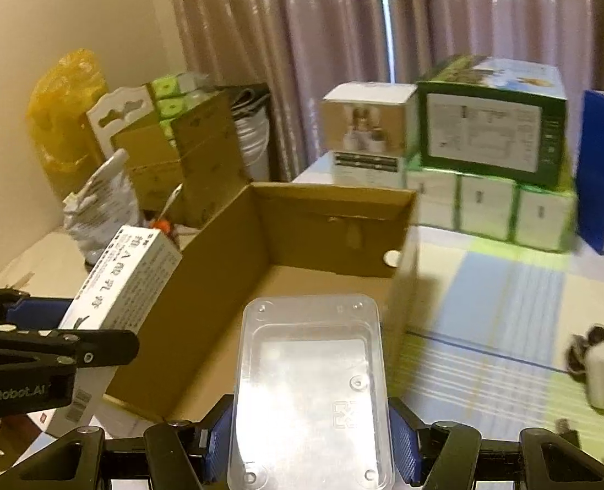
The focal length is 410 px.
The range from the camera to the spot at pixel column 411, row 448 is 96 mm.
The distance between the lens and the spot at pixel column 86, row 191 is 1110 mm.
In this image, the depth of the spot at pixel column 584, row 74 is roughly 1137 mm.
The scene depth at the spot at pixel column 364, row 478 is 104 mm.
The spot at pixel column 383, row 247 is at a depth of 503 mm.
